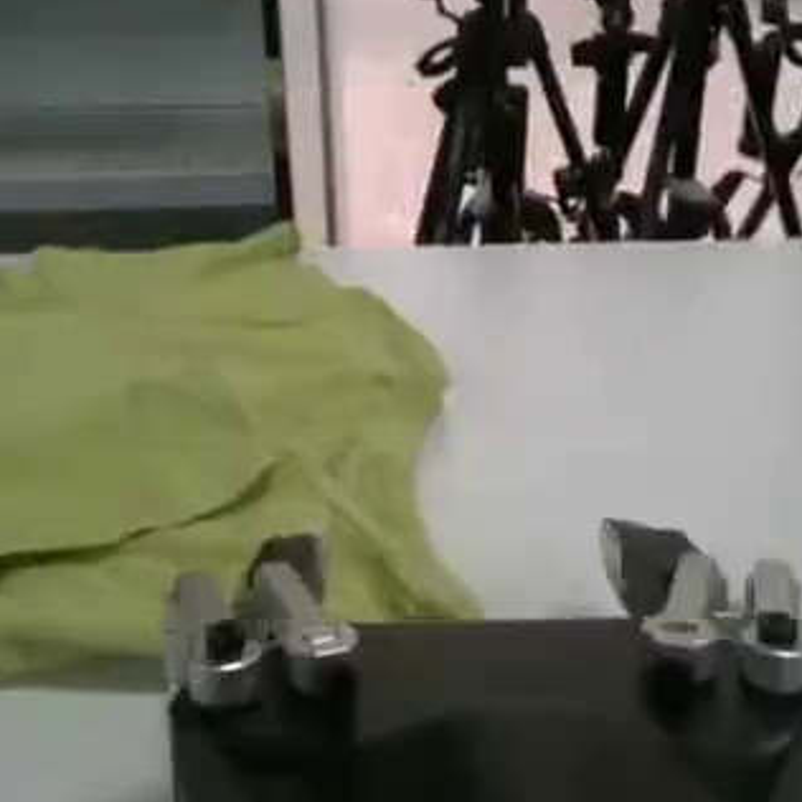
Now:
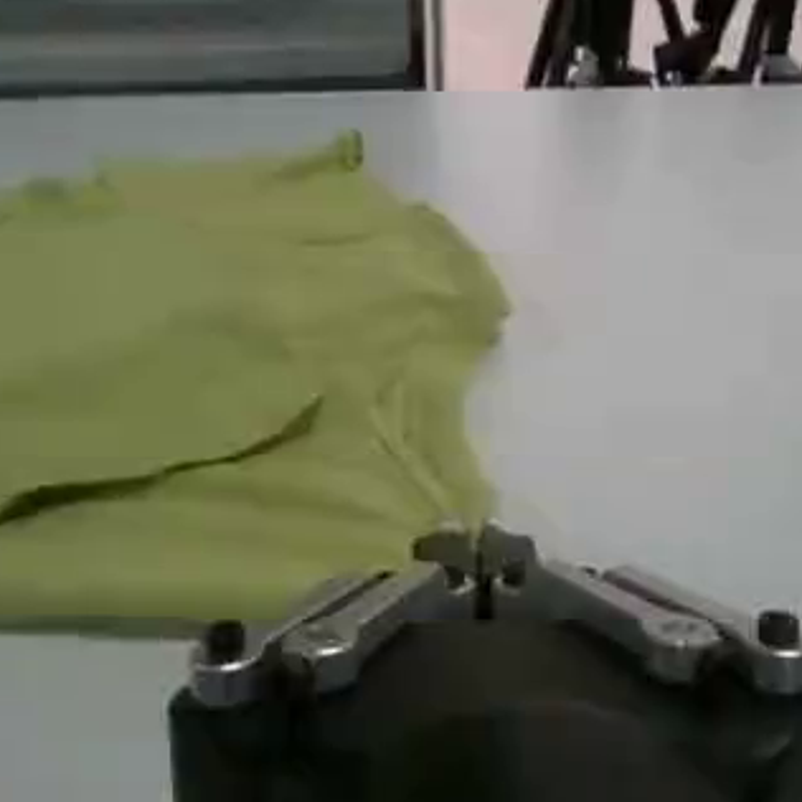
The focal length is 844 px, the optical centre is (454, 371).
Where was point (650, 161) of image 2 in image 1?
[506, 355]
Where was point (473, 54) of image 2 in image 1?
[359, 183]
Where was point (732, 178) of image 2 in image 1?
[606, 384]
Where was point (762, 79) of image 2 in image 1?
[670, 205]
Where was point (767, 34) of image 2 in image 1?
[672, 158]
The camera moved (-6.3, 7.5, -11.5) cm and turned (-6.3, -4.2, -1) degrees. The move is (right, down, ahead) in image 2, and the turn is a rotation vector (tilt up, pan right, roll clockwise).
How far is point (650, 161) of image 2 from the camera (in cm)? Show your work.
In image 1: (506, 355)
Lens distortion: small
Without the rotation = (506, 355) rotated by (6.3, 4.2, 1) degrees = (570, 263)
Disparity in y = 263 − 161 = 102 px
Pixels from centre = 263 − 371 = -108 px
Depth = (focal length × move down − pixels from centre × move ahead) / disparity = (844 × 7.5 − (-108) × (-11.5)) / 102 = (6330 − 1242) / 102 = 5088 / 102 = 49.9 cm
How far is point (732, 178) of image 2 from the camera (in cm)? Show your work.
In image 1: (606, 384)
Lens distortion: small
Without the rotation = (606, 384) rotated by (6.3, 4.2, 1) degrees = (672, 294)
Disparity in y = 294 − 178 = 116 px
Pixels from centre = 294 − 371 = -77 px
Depth = (focal length × move down − pixels from centre × move ahead) / disparity = (844 × 7.5 − (-77) × (-11.5)) / 116 = (6330 − 885.5) / 116 = 5444.5 / 116 = 46.9 cm
